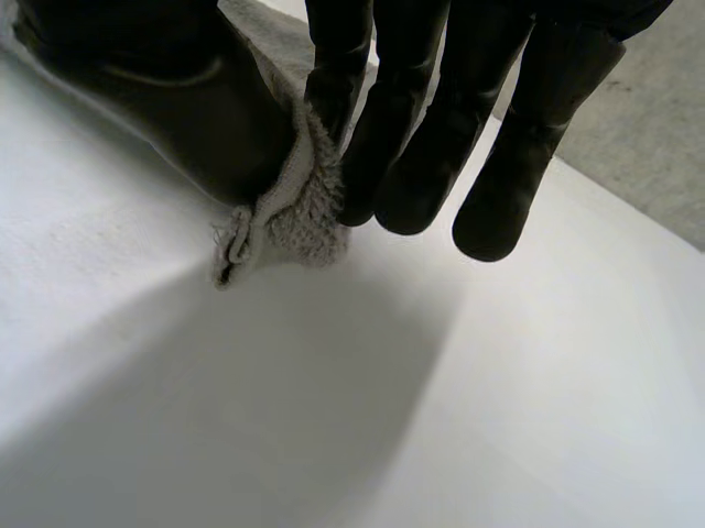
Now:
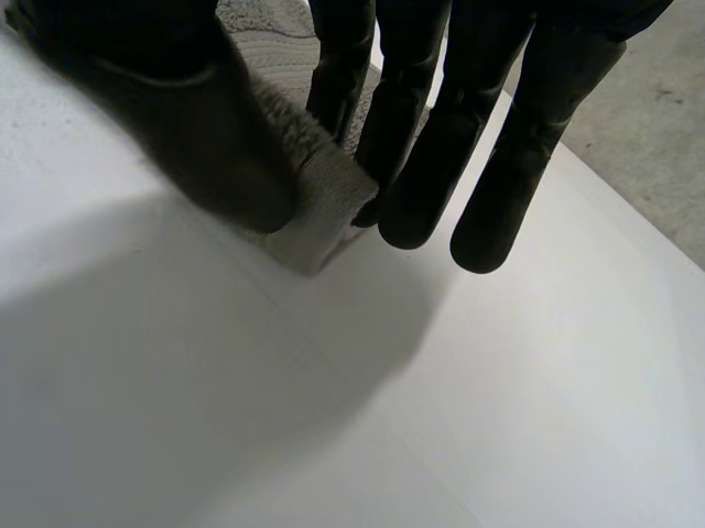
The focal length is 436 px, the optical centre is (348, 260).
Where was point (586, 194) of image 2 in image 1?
[561, 185]
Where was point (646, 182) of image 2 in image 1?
[612, 164]
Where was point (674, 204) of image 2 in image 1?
[641, 180]
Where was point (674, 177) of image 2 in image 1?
[637, 156]
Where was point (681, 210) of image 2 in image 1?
[648, 185]
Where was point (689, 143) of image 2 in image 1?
[643, 124]
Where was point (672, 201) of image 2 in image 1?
[639, 178]
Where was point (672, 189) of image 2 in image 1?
[637, 167]
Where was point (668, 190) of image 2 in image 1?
[633, 169]
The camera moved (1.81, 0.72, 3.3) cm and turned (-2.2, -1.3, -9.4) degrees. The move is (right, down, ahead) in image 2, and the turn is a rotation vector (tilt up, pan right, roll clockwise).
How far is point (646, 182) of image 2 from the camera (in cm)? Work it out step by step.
Same point in image 1: (612, 164)
Lens distortion: small
With the camera's turn undone = (612, 164) rotated by (2.2, 1.3, 9.4) degrees = (642, 191)
Disparity in y = 191 - 182 = 9 px, too small to triangulate
Depth by eye ≈ 52.7 cm
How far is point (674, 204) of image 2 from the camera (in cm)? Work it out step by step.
Same point in image 1: (641, 180)
Lens distortion: small
With the camera's turn undone = (641, 180) rotated by (2.2, 1.3, 9.4) degrees = (668, 212)
Disparity in y = 212 - 204 = 8 px, too small to triangulate
Depth by eye ≈ 52.0 cm
